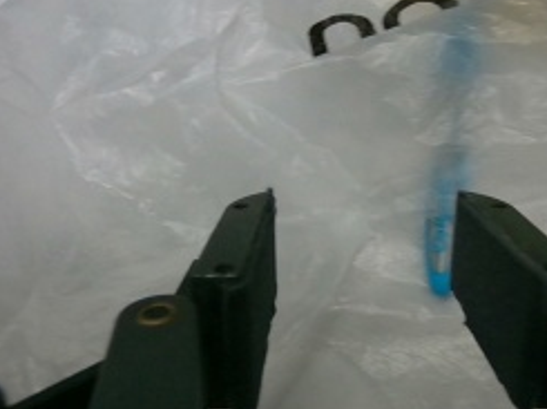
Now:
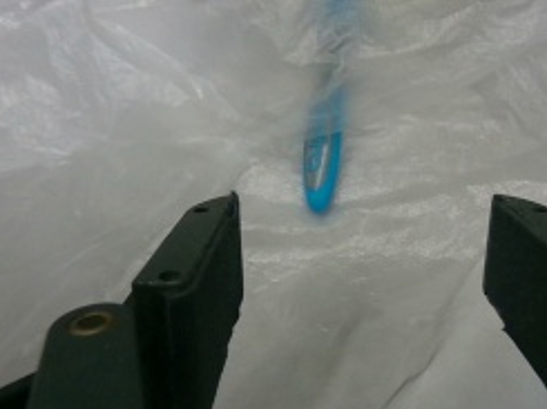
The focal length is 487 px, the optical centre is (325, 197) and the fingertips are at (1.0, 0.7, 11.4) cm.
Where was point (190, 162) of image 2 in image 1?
[313, 236]
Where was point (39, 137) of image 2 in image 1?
[164, 210]
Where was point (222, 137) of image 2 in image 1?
[342, 208]
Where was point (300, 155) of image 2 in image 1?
[424, 233]
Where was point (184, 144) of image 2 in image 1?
[305, 217]
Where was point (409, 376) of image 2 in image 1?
out of view
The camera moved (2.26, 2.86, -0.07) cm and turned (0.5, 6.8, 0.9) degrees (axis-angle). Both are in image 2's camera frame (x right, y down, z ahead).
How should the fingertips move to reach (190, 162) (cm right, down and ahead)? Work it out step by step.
In image 1: (313, 236)
Lens distortion: small
Corrected for the turn = (313, 236) rotated by (-0.5, -6.8, -0.9) degrees = (255, 241)
Parallax in y = 241 − 162 = 79 px
Pixels from centre = 241 − 197 = 44 px
Depth = (focal length × move down − pixels from centre × move ahead) / parallax = (487 × 2.86 − 44 × (-0.07)) / 79 = (1392.82 − (-3.08)) / 79 = 1395.9 / 79 = 17.7 cm
Right of the camera = (x − centre x) × depth / focal length = (190 − 325) × 17.7 / 487 = -4.9 cm
Down from the camera = (y − centre y) × depth / focal length = (162 − 197) × 17.7 / 487 = -1.3 cm
From the fingertips = (right, down, depth) − fingertips = (-4.9, -1.3, 17.7) − (1.0, 0.7, 11.4) = (-5.9, -2.0, 6.3) cm
Between the fingers? no
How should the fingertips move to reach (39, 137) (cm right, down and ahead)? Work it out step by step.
In image 1: (164, 210)
Lens distortion: small
Corrected for the turn = (164, 210) rotated by (-0.5, -6.8, -0.9) degrees = (97, 218)
Parallax in y = 218 − 137 = 81 px
Pixels from centre = 218 − 197 = 21 px
Depth = (focal length × move down − pixels from centre × move ahead) / parallax = (487 × 2.86 − 21 × (-0.07)) / 81 = (1392.82 − (-1.47)) / 81 = 1394.29 / 81 = 17.2 cm
Right of the camera = (x − centre x) × depth / focal length = (39 − 325) × 17.2 / 487 = -10.1 cm
Down from the camera = (y − centre y) × depth / focal length = (137 − 197) × 17.2 / 487 = -2.1 cm
From the fingertips = (right, down, depth) − fingertips = (-10.1, -2.1, 17.2) − (1.0, 0.7, 11.4) = (-11.1, -2.8, 5.8) cm
Between the fingers? no
